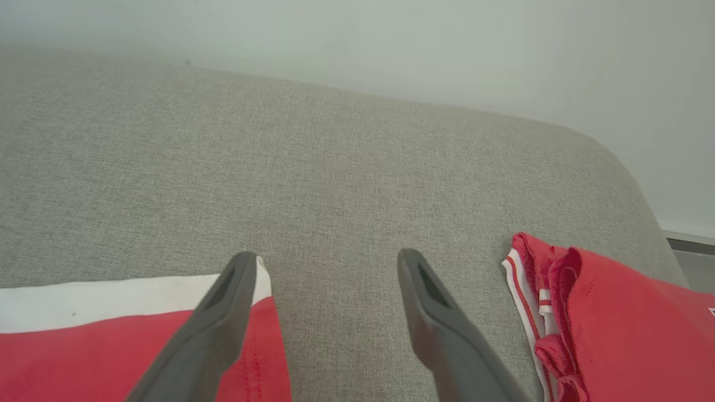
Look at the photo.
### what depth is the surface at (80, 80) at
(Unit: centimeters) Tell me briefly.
From the lens, the surface at (80, 80) is about 30.1 centimeters away.

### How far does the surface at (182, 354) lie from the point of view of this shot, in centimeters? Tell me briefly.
The surface at (182, 354) appears at a camera distance of 6.8 centimeters.

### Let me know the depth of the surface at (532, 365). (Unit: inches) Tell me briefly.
The camera is separated from the surface at (532, 365) by 8.2 inches.

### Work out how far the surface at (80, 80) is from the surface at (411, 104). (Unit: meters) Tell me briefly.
The surface at (80, 80) and the surface at (411, 104) sit about 0.296 meters from each other.

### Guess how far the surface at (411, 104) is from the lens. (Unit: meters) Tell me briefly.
Along the camera's viewing axis, the surface at (411, 104) is 0.373 meters out.

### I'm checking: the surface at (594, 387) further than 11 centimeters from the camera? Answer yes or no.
yes

